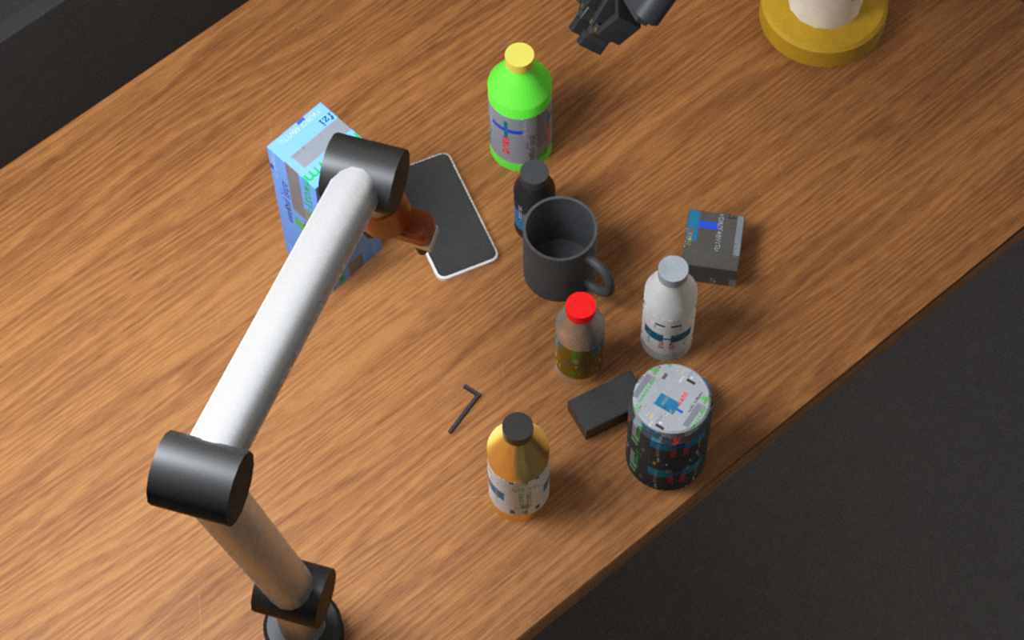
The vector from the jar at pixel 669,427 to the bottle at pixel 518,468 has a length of 0.15 meters.
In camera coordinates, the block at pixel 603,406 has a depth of 2.41 meters.
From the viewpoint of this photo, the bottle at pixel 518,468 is 2.27 meters away.
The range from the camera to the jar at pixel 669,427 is 2.27 meters.
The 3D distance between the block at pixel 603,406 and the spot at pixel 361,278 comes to 0.30 meters.
